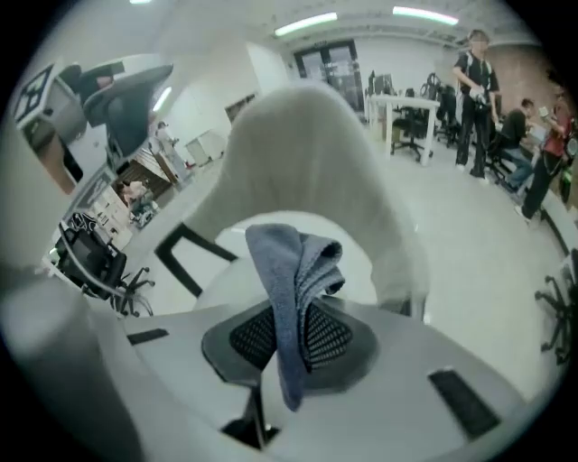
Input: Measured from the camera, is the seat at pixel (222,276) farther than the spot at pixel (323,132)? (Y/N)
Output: Y.
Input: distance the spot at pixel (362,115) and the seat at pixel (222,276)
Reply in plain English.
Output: The 3D distance between the spot at pixel (362,115) and the seat at pixel (222,276) comes to 5.498 m.
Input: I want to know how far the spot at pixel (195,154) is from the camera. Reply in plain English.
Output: Relative to the camera, the spot at pixel (195,154) sits at a depth of 3.032 m.
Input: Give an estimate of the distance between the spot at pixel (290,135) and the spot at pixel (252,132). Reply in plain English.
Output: A straight line from the spot at pixel (290,135) to the spot at pixel (252,132) would be 0.095 m long.
